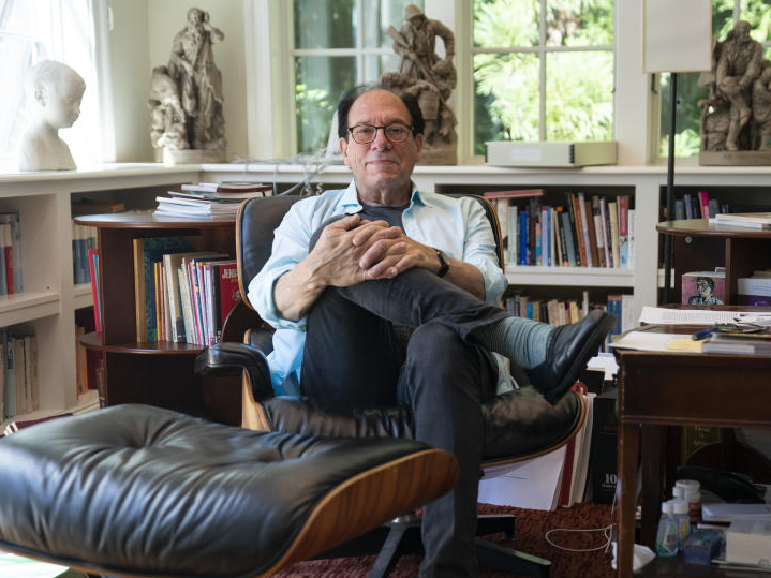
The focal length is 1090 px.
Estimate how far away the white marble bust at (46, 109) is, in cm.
340.2
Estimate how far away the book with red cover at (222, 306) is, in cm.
292.8
